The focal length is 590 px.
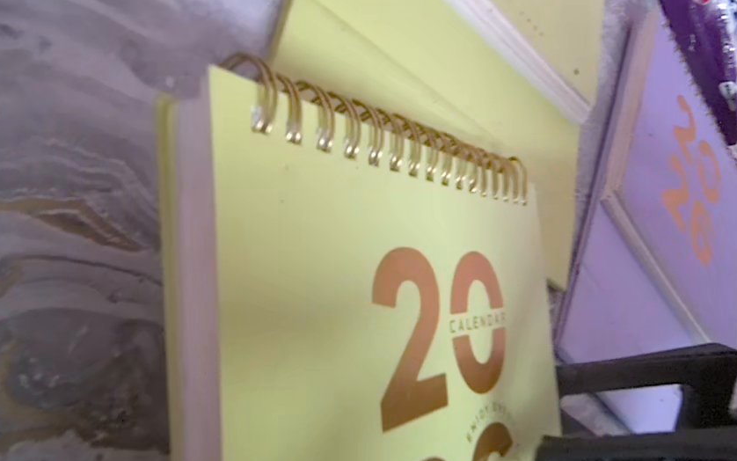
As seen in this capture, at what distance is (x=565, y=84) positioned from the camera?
0.814ft

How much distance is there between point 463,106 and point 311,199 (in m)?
0.12

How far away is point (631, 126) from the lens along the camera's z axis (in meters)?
0.29

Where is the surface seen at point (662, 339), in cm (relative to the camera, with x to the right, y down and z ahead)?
(15.2, 5.2, 29.3)

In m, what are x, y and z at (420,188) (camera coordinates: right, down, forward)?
(0.014, -0.010, 0.146)

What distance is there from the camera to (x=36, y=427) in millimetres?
121

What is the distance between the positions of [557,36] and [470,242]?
0.13m

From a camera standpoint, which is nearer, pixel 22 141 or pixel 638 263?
pixel 22 141

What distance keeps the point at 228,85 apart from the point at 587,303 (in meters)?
0.20

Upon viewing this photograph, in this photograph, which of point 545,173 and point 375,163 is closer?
point 375,163

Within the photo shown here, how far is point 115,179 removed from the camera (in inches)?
5.42

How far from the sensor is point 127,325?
13.5cm

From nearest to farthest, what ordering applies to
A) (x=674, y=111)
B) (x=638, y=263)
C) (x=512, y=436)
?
1. (x=512, y=436)
2. (x=638, y=263)
3. (x=674, y=111)

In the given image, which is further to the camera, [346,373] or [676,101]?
[676,101]

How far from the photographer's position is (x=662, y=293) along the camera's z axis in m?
0.30

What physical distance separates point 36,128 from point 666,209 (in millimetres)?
282

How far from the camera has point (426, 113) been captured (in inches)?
7.89

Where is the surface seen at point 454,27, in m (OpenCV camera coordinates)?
(0.032, -0.069, 0.213)

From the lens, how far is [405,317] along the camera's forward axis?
0.13 m

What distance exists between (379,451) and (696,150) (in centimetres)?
30.5

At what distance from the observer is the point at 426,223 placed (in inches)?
5.73

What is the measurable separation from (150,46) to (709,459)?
164mm

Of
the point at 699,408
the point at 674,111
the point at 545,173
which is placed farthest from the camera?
the point at 674,111
